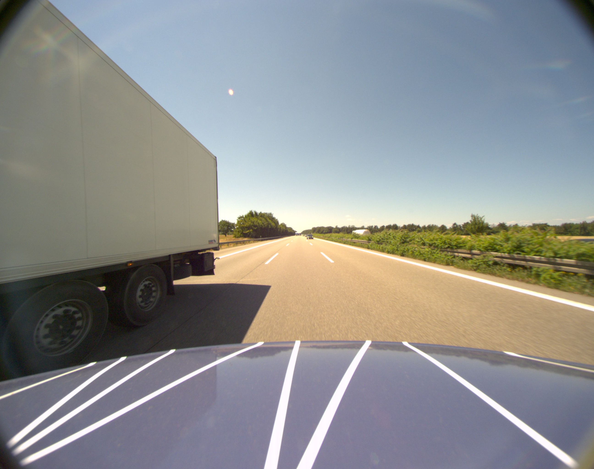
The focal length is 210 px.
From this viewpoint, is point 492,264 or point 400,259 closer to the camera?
point 492,264

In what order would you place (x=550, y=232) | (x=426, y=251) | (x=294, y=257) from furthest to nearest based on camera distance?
(x=294, y=257)
(x=426, y=251)
(x=550, y=232)

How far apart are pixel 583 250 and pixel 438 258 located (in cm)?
474

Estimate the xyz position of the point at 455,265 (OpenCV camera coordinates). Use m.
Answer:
(6.74, 1.25, 8.91)

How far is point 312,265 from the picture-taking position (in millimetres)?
10897

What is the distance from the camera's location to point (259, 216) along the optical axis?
70317mm

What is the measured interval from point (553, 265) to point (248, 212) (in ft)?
198

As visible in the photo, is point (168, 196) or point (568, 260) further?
point (568, 260)

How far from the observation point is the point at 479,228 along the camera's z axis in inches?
1385

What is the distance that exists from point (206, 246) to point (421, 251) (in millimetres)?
10522

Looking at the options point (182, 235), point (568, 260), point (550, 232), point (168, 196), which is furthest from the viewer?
point (550, 232)

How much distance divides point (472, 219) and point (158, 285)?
45366mm

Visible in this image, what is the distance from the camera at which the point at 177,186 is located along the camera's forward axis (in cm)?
452

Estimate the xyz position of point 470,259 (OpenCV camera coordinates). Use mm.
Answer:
(6800, 901, 8237)

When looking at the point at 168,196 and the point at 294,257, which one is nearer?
the point at 168,196

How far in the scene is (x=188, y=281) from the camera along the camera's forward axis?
16.8 ft

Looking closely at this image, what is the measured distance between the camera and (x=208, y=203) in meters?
6.15

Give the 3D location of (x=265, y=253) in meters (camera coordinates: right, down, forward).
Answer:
(-2.86, 1.45, 18.03)

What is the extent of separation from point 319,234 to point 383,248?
63165 mm

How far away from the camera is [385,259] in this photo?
40.3ft

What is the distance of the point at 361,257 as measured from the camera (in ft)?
43.4

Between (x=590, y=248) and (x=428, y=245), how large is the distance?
5.23 meters

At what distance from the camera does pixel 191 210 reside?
5.06 meters
